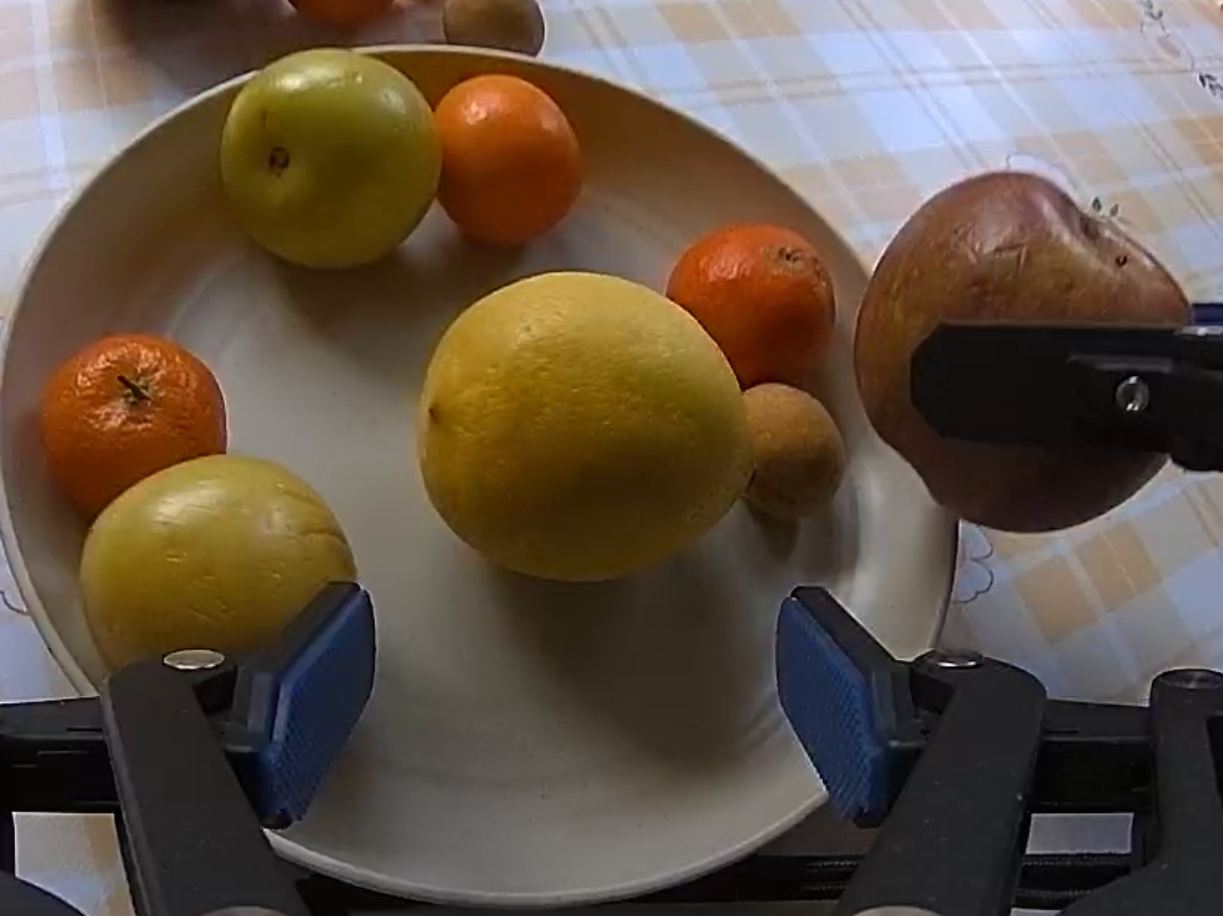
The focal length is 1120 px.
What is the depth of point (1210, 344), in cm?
13.1
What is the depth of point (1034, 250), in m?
0.174
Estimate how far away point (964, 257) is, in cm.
17.8
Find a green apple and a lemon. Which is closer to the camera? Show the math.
Green apple: pixel (331, 155), depth ≈ 22.2 cm
Lemon: pixel (578, 409), depth ≈ 17.1 cm
Comparison: 17.1 < 22.2
Closer to the camera: lemon
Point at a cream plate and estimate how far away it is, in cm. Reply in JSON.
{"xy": [554, 745], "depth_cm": 20.0}
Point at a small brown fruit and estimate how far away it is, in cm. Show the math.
Pixel: (801, 457)
Edge pixels: (795, 388), (795, 519)
Span in pixels = 519 − 388 = 131 px
Physical span ≈ 2.8 cm
Depth = focal length × physical span ÷ span in pixels = 1120 × 2.8 ÷ 131 = 23.9 cm
